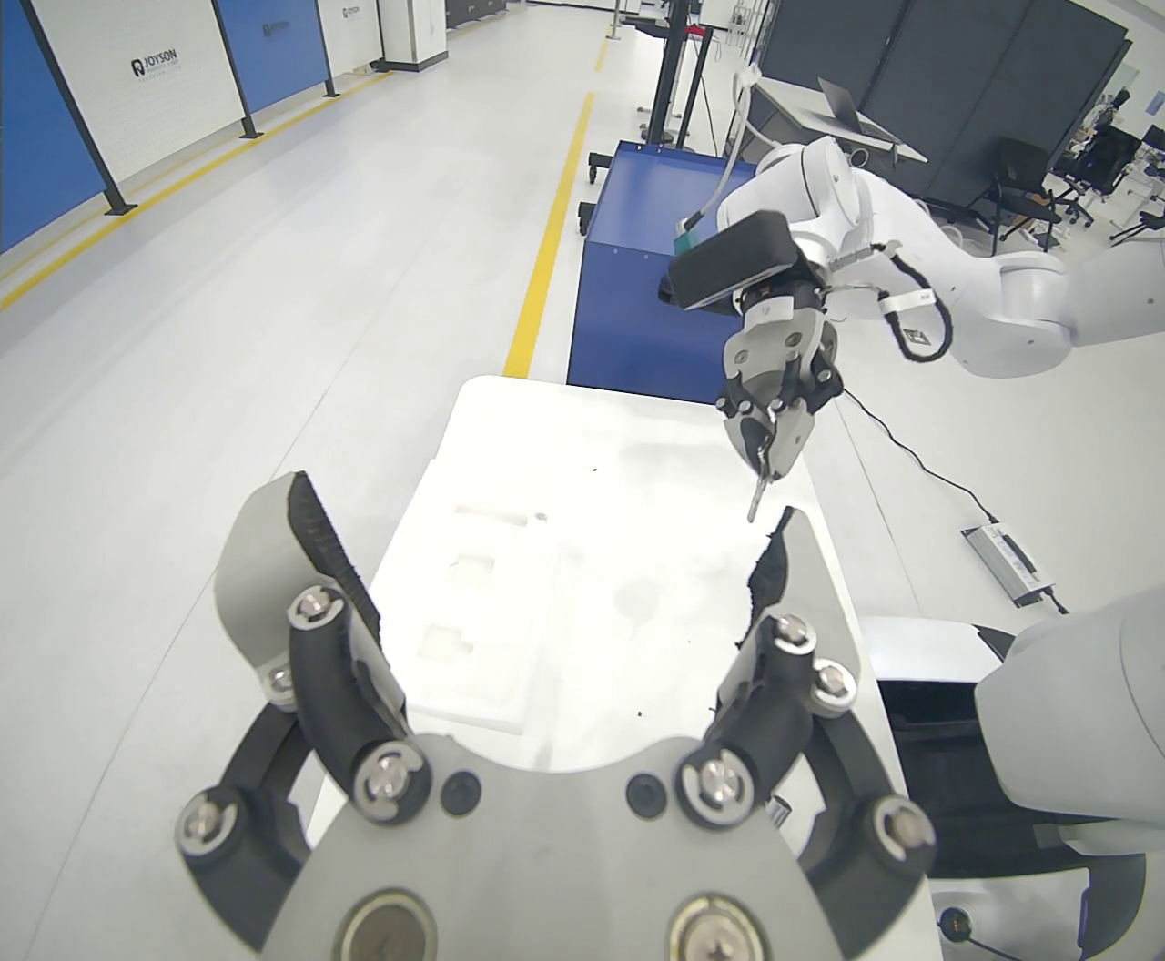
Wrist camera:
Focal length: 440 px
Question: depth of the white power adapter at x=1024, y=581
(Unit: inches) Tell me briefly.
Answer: Maybe 49.4 in.

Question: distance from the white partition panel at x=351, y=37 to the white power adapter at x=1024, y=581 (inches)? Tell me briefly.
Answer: Somewhere around 263.6 in.

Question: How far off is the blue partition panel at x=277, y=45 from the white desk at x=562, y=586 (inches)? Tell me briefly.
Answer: Close to 199.5 in.

